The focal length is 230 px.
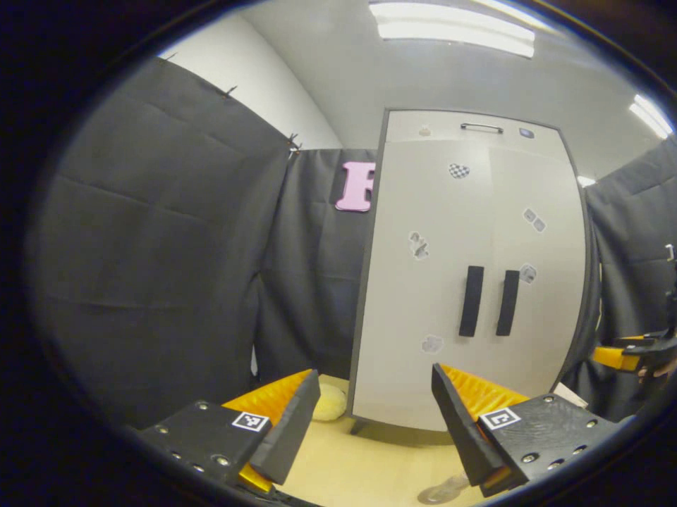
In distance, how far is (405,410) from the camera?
381 mm

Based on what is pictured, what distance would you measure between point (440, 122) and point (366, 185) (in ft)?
2.157

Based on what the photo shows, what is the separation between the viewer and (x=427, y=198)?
44.3 cm

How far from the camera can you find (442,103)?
1.699m

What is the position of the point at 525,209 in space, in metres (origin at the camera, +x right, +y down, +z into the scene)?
(0.378, -0.108, 0.339)

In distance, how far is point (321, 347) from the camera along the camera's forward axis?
0.992 metres

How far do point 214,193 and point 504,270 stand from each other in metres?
1.053

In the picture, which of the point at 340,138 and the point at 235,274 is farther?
the point at 340,138

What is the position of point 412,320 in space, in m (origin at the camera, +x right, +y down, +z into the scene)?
(0.146, 0.155, 0.416)

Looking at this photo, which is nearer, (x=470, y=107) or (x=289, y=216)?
(x=289, y=216)

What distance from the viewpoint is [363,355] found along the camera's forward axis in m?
0.452

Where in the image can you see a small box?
(568, 393)

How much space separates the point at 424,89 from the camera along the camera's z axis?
1.562 metres

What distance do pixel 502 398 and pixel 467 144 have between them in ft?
1.902

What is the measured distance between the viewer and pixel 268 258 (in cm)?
111.8

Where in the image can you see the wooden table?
(374, 464)

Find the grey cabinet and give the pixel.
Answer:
(465,282)

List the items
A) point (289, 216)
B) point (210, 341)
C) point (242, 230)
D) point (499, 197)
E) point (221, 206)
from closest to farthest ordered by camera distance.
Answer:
point (499, 197), point (210, 341), point (221, 206), point (242, 230), point (289, 216)

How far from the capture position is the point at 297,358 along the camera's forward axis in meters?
1.001

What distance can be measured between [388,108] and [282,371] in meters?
1.353
